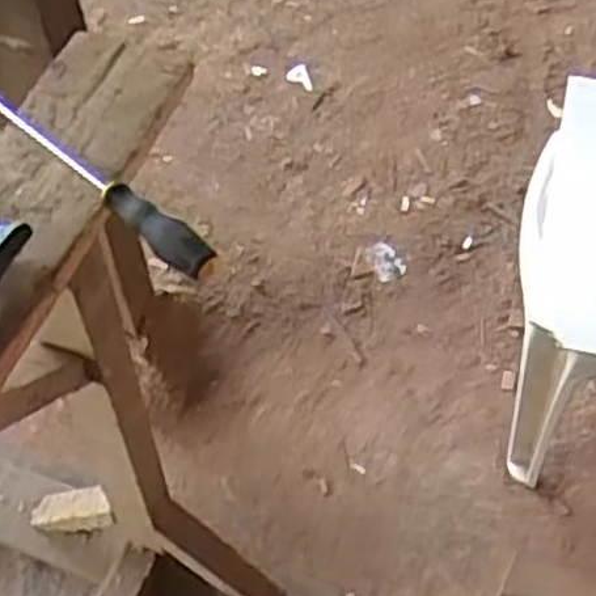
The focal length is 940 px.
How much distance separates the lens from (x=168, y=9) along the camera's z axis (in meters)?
2.171

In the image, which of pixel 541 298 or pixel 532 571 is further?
pixel 532 571

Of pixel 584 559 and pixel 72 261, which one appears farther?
pixel 584 559

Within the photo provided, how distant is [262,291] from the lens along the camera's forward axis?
167.9 cm

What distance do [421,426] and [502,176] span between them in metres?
0.584

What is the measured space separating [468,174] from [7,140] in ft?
4.063

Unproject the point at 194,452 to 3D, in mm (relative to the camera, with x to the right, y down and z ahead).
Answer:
(-165, 249, 1515)

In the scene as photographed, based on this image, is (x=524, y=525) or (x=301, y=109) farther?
(x=301, y=109)

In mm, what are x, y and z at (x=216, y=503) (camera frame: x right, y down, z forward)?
(-127, 324, 1476)

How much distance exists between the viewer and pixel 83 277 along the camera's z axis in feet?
2.545

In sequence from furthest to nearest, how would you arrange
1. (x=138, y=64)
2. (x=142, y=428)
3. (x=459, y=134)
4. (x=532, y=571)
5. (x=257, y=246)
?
(x=459, y=134) → (x=257, y=246) → (x=532, y=571) → (x=142, y=428) → (x=138, y=64)

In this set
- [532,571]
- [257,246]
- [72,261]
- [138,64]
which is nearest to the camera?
[72,261]

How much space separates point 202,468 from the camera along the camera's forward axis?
59.33 inches

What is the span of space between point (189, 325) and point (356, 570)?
1.637 feet

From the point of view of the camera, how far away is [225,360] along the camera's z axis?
1616mm

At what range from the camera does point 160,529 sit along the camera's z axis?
122.5cm

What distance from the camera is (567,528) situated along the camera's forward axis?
4.689ft

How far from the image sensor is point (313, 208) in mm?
1800

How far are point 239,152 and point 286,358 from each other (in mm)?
489

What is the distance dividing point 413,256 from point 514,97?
20.35 inches

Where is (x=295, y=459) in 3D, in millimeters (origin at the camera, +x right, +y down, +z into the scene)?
(-4, 265, 1535)

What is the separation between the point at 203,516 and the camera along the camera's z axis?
1.469 m

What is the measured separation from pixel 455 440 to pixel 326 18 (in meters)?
1.145
